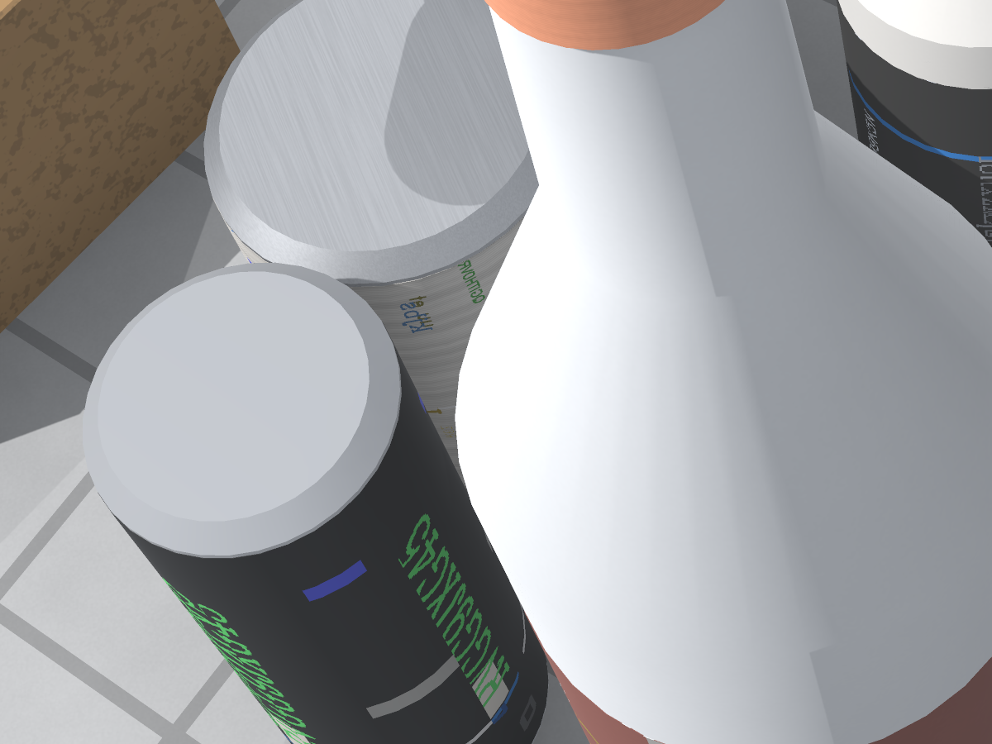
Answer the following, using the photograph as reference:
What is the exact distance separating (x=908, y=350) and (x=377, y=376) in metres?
0.128

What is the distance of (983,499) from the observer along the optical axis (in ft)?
1.059

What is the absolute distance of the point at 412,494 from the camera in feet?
1.406

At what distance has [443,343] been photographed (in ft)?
1.514

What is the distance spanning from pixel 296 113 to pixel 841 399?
0.586ft

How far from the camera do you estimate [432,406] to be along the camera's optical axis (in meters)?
0.481

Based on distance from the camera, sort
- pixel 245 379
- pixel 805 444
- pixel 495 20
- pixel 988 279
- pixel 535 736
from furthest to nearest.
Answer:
pixel 535 736 > pixel 245 379 > pixel 988 279 > pixel 805 444 > pixel 495 20

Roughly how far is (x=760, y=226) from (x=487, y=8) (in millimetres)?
186

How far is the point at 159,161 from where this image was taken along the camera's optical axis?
60.7cm

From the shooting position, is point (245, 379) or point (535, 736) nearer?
point (245, 379)

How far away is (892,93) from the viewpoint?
1.631ft

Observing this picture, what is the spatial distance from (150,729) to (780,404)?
0.274 meters

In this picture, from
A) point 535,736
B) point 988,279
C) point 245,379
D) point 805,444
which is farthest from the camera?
point 535,736

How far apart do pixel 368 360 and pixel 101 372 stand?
4.6 centimetres

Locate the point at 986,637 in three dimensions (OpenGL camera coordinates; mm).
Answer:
(65, -35, -349)

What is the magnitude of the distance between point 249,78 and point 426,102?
3.4 cm

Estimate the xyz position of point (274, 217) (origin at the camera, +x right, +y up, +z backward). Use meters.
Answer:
(-0.038, 0.026, -0.449)

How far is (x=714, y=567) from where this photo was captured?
31.5 cm

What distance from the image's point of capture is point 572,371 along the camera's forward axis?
12.03 inches

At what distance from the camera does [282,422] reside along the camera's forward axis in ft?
1.361

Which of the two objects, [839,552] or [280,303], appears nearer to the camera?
[839,552]

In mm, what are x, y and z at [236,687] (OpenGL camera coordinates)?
(-54, -65, -544)
